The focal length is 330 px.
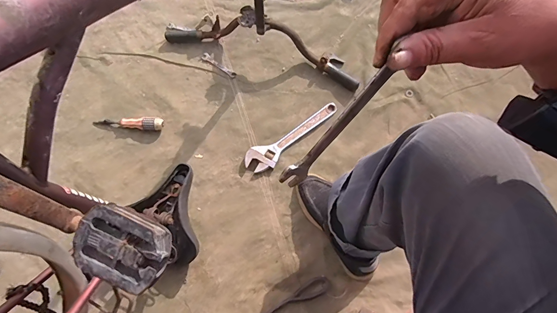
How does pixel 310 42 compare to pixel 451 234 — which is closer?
pixel 451 234

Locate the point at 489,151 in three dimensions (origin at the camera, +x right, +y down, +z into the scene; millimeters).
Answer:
(215, -5, 340)

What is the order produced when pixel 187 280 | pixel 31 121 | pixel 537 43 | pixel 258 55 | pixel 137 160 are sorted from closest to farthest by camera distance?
pixel 537 43
pixel 31 121
pixel 187 280
pixel 137 160
pixel 258 55

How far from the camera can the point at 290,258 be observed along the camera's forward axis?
0.78 metres

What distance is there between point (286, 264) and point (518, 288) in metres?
0.52

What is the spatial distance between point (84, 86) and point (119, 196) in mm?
333

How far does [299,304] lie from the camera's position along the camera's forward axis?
2.451 ft

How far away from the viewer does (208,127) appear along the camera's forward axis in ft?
2.84

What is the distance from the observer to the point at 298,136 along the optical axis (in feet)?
2.84

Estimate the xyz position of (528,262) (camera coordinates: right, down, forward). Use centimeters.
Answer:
(23.1, 9.8, 31.1)

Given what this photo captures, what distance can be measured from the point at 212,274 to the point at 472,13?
713 mm

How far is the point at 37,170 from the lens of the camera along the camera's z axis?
0.35 meters

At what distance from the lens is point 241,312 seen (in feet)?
2.41

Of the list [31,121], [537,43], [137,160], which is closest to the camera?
[537,43]

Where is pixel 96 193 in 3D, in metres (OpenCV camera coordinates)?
(-0.451, 0.092, 0.794)

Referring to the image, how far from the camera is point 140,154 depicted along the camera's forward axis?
0.84 meters

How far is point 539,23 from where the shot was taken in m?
0.22

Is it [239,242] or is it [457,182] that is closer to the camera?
[457,182]

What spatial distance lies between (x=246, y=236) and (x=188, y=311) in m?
0.21

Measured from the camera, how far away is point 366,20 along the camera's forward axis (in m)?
0.93

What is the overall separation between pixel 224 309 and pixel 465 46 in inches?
27.76

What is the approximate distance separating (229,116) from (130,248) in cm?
59.2

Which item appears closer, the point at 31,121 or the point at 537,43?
the point at 537,43
